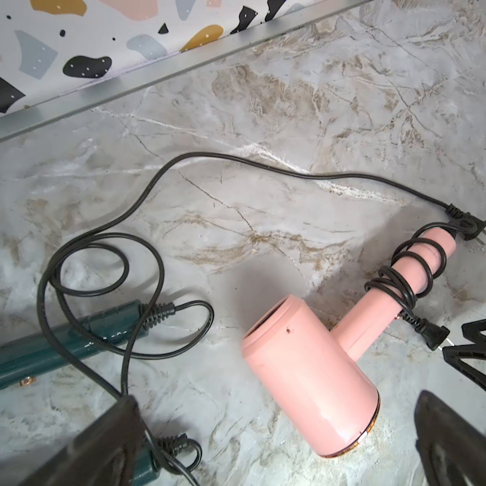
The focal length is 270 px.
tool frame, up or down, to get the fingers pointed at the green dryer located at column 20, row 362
down
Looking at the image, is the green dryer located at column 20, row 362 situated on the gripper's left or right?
left
